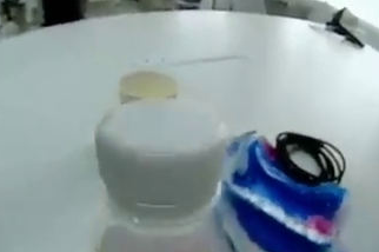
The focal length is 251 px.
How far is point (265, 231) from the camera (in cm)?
21.4
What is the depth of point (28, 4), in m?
2.44
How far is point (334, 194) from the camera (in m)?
0.21
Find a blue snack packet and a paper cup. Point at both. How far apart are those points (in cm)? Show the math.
Blue snack packet: at (283, 220), depth ≈ 21.1 cm
Paper cup: at (149, 86), depth ≈ 27.7 cm
Difference across the image ≈ 19.0 cm
Depth difference = 27.7 - 21.1 = 6.6 cm
Total distance = sqrt(difference across the image^2 + depth difference^2) = sqrt(19.0^2 + 6.6^2) = 20.1 cm
